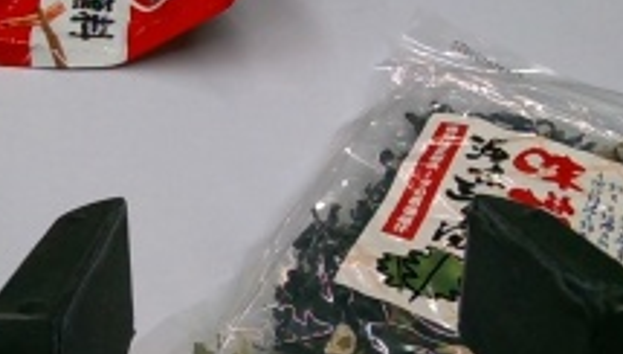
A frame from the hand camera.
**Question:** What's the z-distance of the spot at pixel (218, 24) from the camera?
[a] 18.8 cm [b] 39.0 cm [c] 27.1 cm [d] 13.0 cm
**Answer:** [b]

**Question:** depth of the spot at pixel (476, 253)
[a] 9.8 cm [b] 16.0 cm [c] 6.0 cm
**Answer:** [a]

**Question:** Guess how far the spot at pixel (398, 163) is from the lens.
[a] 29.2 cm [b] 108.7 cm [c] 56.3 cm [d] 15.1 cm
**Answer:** [a]

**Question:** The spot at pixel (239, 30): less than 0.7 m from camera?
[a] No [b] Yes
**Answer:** [b]

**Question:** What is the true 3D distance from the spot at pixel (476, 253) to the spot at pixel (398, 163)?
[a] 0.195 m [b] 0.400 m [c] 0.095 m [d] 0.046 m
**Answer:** [a]

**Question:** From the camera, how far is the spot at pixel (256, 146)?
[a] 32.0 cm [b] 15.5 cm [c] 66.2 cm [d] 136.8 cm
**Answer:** [a]

